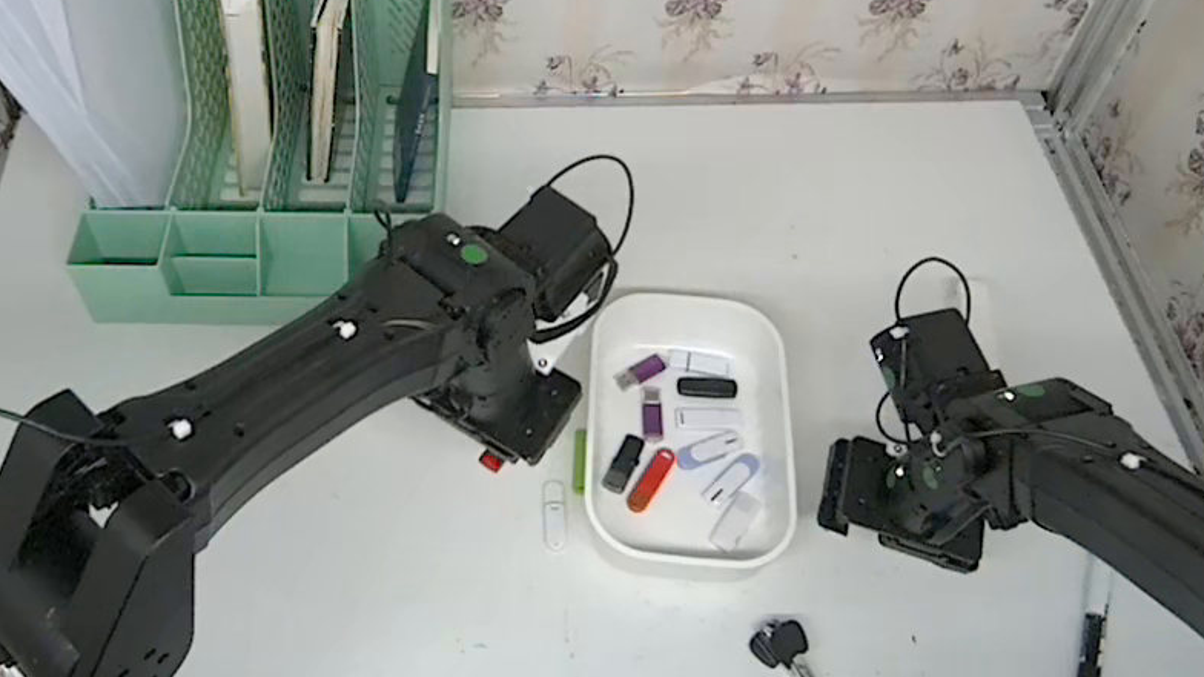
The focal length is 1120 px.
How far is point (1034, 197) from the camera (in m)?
1.184
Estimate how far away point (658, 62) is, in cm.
124.4
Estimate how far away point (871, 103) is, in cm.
126.1
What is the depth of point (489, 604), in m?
0.902
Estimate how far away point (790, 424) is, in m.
0.907
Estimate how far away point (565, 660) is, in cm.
85.8
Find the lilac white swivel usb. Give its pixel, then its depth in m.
(691, 455), 0.956 m
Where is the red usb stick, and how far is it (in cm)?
(642, 492), 93.6 cm
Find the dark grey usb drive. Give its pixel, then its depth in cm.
(627, 452), 95.5 cm
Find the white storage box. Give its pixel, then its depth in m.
(690, 441), 0.963 m
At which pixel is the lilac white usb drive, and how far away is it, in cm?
(721, 490), 93.1 cm
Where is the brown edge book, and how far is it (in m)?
(329, 31), 0.998 m
